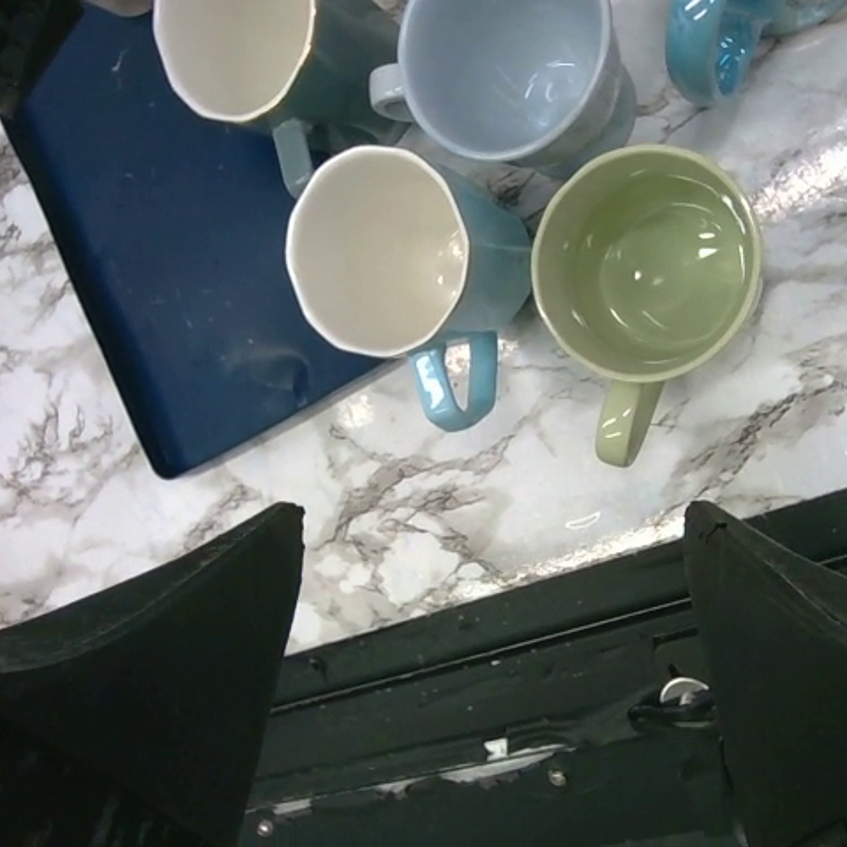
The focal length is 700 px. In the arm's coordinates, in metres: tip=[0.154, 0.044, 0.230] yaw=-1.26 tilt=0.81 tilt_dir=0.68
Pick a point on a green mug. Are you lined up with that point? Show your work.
Green mug: pixel (646, 256)
Going straight down, the gripper lands at: (631, 432)
Offset right in the image ≈ -0.009 m, after correcting for the viewing angle (in raw pixels, the point is right of the landing spot)
Offset up in the image ≈ 0.077 m
Image right, in the arm's axes = (cos(yaw), sin(yaw)) = (cos(-1.26), sin(-1.26)) = (0.306, -0.952)
Image up, in the arm's axes = (-sin(yaw), cos(yaw)) = (0.952, 0.306)
Move = offset right × image right + offset up × image up = -0.009 × (0.306, -0.952) + 0.077 × (0.952, 0.306) = (0.071, 0.032) m
Goal = tip + move = (0.154, 0.044) + (0.071, 0.032) = (0.225, 0.076) m
Distance to move = √(0.071² + 0.032²) = 0.078 m
Lined up (within 0.02 m)? 0.078 ≥ 0.02, so no
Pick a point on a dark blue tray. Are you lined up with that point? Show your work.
Dark blue tray: pixel (168, 203)
Going straight down, the gripper lands at: (631, 432)
Offset right in the image ≈ -0.317 m
Offset up in the image ≈ 0.128 m
Image right, in the arm's axes = (cos(yaw), sin(yaw)) = (cos(-1.26), sin(-1.26)) = (0.306, -0.952)
Image up, in the arm's axes = (-sin(yaw), cos(yaw)) = (0.952, 0.306)
Move = offset right × image right + offset up × image up = -0.317 × (0.306, -0.952) + 0.128 × (0.952, 0.306) = (0.025, 0.341) m
Goal = tip + move = (0.154, 0.044) + (0.025, 0.341) = (0.179, 0.385) m
Distance to move = √(0.025² + 0.341²) = 0.342 m
Lined up (within 0.02 m)? 0.342 ≥ 0.02, so no
